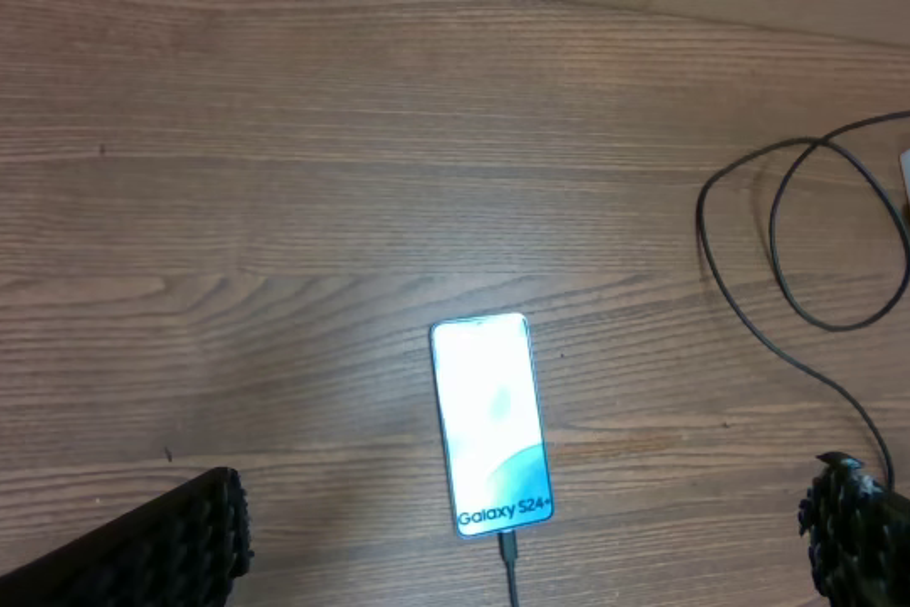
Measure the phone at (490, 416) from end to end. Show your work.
True span ≈ 15.8 cm
Endpoints: (476, 317), (506, 529)
Span in the image = √((506 - 476)² + (529 - 317)²) = 214 px
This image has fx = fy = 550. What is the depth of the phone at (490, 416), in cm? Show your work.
Depth = focal length × true span / span in the image = 550 × 15.8 / 214 = 40.6 cm
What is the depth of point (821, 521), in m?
0.09
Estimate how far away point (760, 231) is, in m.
0.51
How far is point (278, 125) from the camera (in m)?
0.41
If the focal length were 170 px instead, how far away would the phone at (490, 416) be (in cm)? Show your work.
Depth = focal length × true span / span in the image = 170 × 15.8 / 214 = 12.6 cm
